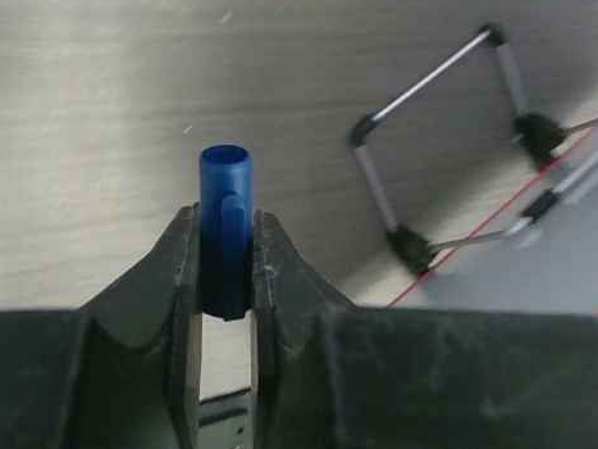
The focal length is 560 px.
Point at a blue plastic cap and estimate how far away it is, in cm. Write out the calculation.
Location: (223, 160)
Edges: (226, 145), (226, 320)
Apparent size = 320 − 145 = 175 px
Real size ≈ 3.7 cm
Distance = focal length × real size ÷ apparent size = 560 × 3.7 ÷ 175 = 11.8 cm
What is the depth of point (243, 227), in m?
0.12
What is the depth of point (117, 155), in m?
0.34
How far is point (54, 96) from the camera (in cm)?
31.5
